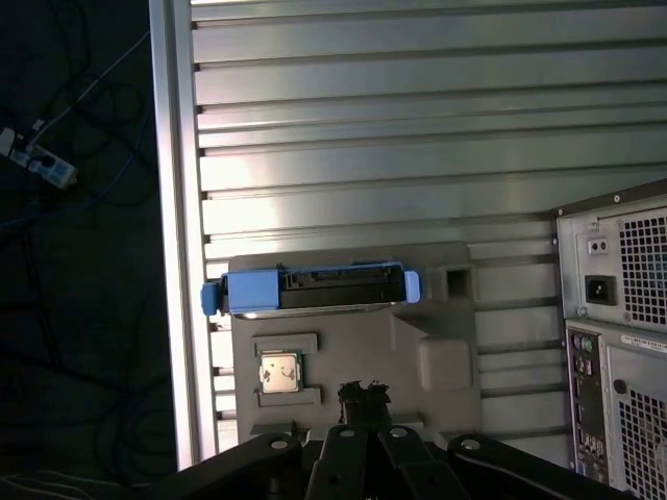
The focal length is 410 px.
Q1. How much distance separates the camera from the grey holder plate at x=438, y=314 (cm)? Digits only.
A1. 36.9

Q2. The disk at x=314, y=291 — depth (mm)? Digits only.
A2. 218

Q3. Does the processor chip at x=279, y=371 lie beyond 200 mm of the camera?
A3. yes

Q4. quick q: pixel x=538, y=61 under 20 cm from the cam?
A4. no

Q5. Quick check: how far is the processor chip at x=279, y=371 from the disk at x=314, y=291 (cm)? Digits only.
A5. 15.7

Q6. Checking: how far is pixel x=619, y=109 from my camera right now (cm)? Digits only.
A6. 38.3

